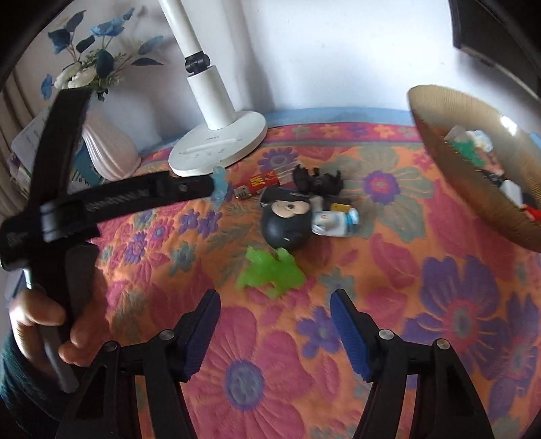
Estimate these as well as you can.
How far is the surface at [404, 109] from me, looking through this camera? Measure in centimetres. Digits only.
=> 27.0
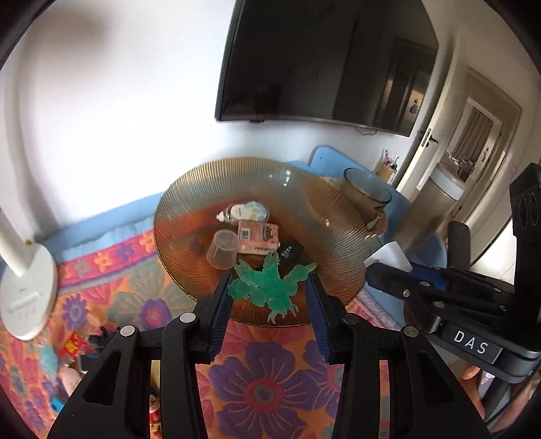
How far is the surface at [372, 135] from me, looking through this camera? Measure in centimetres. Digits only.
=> 72.1
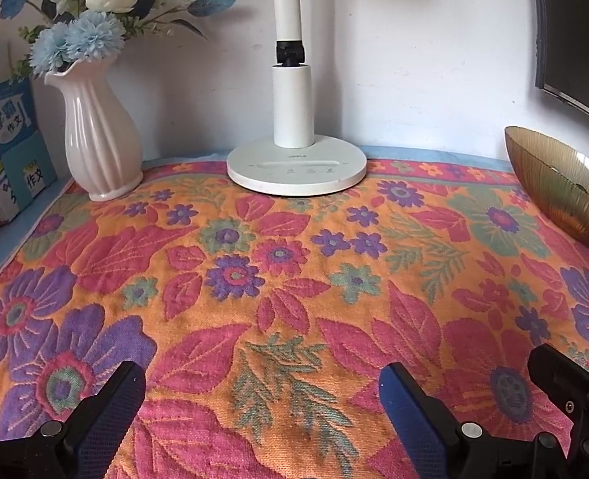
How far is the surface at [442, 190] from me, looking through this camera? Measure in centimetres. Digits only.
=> 31.3
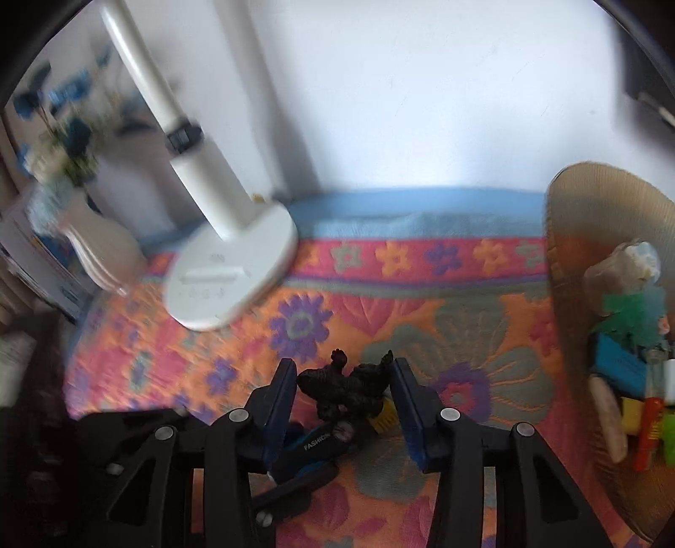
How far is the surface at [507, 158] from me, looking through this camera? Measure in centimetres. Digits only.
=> 19.9
